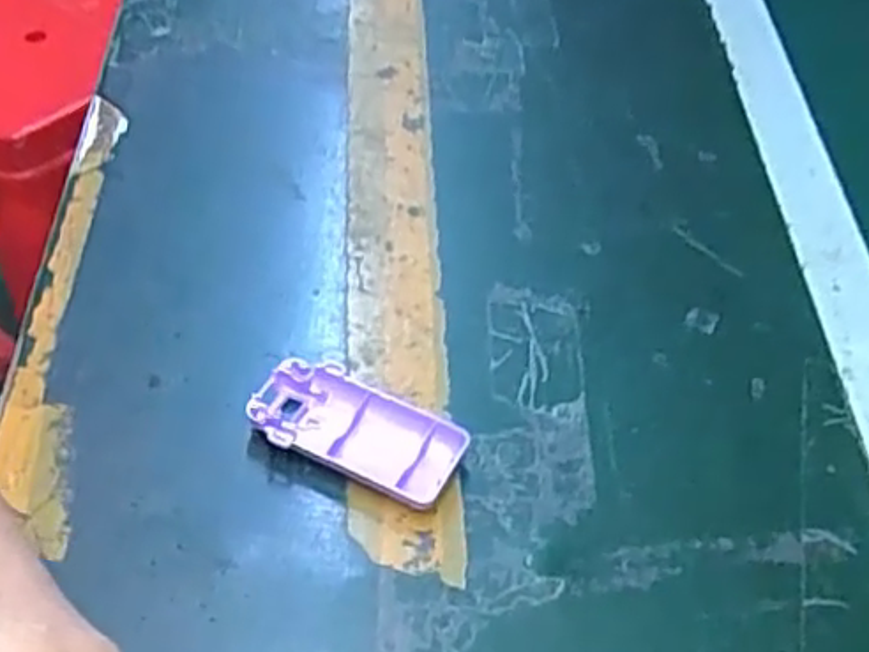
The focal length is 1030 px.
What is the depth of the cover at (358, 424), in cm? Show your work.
Edges: (261, 386), (454, 474)
Real size ~ 9.4 cm
Size in pixels = sqrt((454 - 261)**2 + (474 - 386)**2) = 212 px
Depth = focal length * real size / size in pixels = 1030 * 9.4 / 212 = 45.7 cm
